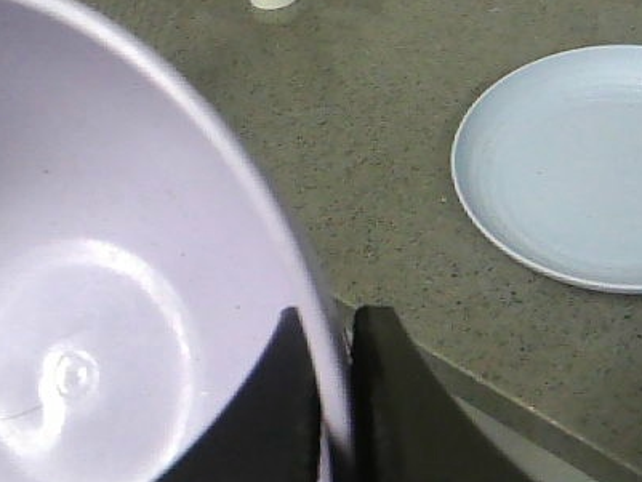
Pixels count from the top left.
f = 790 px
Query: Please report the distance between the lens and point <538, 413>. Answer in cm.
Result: Somewhere near 45.1 cm.
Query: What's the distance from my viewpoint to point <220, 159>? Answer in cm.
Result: Point <220, 159> sits about 13.2 cm away.
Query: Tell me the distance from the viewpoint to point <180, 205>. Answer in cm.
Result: Approximately 14.5 cm.
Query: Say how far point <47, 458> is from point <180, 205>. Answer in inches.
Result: I'd say 2.3 in.
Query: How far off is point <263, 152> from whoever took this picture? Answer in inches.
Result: That's 24.9 in.
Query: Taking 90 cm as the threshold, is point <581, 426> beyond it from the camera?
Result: no
